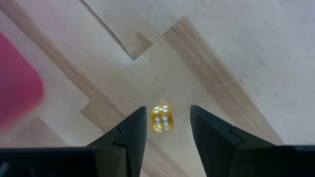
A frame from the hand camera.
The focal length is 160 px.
> Across and up/down, how far is the small yellow die near (x=162, y=118) from where the TCP is pointing (mm)? Count right and up as positive.
-6, -2
> What's the camera's distance to the small yellow die near (x=162, y=118) (mm)?
109
